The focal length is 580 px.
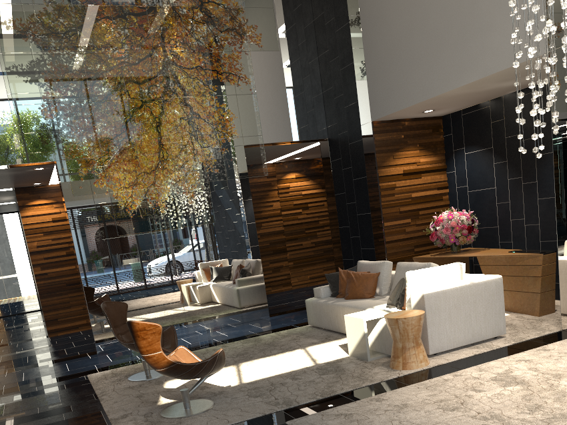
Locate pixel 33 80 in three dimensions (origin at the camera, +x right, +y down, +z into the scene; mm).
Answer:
(-3033, -1553, 7539)

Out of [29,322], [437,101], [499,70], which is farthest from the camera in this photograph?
[29,322]

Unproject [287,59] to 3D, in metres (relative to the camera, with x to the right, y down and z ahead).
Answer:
(0.07, -2.39, 9.97)

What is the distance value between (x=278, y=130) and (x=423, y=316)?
5.20 metres

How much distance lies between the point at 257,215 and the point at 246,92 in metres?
4.42

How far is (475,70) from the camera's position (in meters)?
6.94

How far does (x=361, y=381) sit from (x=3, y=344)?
8306mm

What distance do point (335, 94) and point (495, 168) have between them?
9.40 feet

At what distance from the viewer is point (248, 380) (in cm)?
569

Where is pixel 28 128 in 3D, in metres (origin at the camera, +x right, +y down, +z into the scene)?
(-3.11, -0.98, 7.47)

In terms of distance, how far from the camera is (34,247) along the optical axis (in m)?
10.9

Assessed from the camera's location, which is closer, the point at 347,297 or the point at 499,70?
the point at 499,70

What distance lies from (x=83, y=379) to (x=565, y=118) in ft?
19.9

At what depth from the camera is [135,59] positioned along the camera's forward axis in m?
8.06

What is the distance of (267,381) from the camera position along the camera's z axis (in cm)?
556

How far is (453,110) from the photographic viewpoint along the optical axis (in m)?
9.08

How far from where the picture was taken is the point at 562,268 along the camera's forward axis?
234 inches

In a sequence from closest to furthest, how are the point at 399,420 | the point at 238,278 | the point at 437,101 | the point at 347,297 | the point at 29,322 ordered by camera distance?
the point at 399,420, the point at 347,297, the point at 437,101, the point at 238,278, the point at 29,322

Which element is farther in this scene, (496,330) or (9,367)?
(9,367)

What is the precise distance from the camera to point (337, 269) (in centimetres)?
1040

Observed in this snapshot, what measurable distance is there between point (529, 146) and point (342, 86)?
3.07m

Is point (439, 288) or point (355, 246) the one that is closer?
point (439, 288)

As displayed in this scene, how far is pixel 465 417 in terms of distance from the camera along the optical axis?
3882 millimetres
